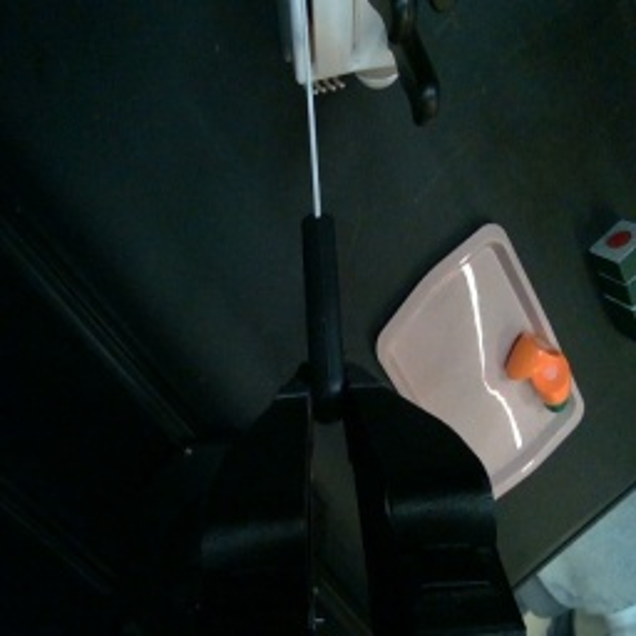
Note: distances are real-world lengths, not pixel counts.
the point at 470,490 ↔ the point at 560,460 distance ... 443 mm.
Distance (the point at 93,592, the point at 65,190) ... 328 mm.
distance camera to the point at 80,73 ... 296 mm.
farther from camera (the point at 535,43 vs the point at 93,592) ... The point at 93,592.
